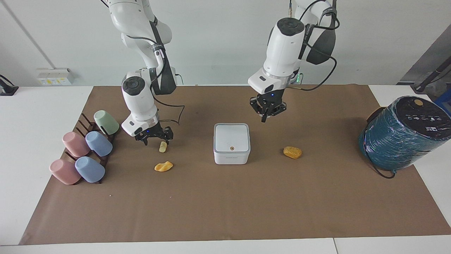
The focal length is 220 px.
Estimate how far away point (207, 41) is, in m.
1.710
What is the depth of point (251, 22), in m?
1.610
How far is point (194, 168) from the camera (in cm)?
94.2
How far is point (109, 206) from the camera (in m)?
0.842
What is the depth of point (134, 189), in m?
0.881
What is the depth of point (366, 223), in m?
0.825
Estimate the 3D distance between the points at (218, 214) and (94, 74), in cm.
175.9
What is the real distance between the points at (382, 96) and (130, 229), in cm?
141.3
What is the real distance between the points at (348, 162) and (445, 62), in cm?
81.5
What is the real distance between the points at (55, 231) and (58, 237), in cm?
2.7
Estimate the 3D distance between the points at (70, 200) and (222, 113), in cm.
74.8
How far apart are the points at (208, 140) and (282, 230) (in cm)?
48.7
